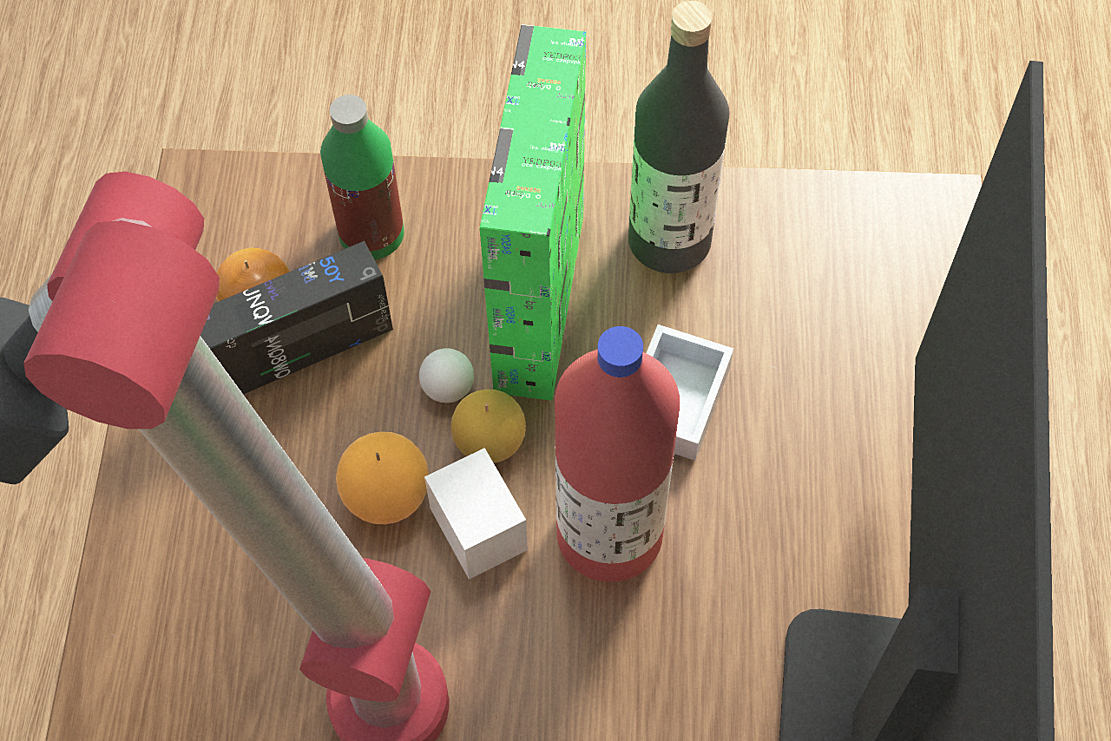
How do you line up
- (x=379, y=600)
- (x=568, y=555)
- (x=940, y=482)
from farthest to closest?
(x=568, y=555), (x=940, y=482), (x=379, y=600)

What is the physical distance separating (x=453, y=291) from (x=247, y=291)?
19.5cm

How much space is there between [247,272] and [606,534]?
399 mm

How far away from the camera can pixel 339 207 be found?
1412mm

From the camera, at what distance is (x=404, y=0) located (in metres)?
2.53

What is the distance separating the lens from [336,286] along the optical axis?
1.35 m

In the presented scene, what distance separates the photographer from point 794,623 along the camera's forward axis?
1295mm

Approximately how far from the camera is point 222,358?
1.35m

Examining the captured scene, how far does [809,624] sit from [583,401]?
0.32 meters

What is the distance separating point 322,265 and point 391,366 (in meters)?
0.12

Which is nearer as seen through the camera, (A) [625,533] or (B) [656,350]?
(A) [625,533]

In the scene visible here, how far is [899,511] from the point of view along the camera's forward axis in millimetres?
1351

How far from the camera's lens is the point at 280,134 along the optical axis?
2406 millimetres

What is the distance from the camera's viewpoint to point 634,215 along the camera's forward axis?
142.6 centimetres

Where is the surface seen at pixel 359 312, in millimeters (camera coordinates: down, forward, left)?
(-49, 1389, 167)

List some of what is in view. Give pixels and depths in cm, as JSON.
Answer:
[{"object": "block", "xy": [476, 513], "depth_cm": 128.5}, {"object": "box", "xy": [299, 318], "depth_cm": 135.1}]

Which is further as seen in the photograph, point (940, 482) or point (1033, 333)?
point (940, 482)

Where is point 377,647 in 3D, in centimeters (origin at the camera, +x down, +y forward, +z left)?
(18.4, 108.3, 11.9)
